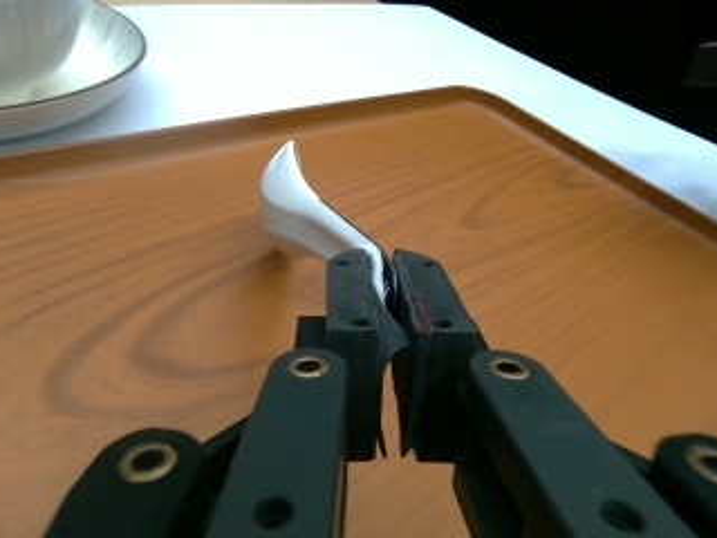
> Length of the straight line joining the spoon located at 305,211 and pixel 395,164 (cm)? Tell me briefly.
The distance from the spoon located at 305,211 to pixel 395,164 is 14 centimetres.
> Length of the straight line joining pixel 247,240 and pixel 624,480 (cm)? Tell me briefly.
The distance from pixel 247,240 to pixel 624,480 is 18 centimetres.
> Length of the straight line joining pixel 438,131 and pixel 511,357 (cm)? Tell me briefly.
The distance from pixel 438,131 to pixel 511,357 is 29 centimetres.
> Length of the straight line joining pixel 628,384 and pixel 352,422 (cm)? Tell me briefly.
The distance from pixel 628,384 to pixel 352,422 is 17 centimetres.
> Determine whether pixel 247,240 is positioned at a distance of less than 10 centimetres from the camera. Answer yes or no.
no
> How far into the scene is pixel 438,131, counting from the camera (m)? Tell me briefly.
Seen from the camera, pixel 438,131 lies at a depth of 0.34 metres.
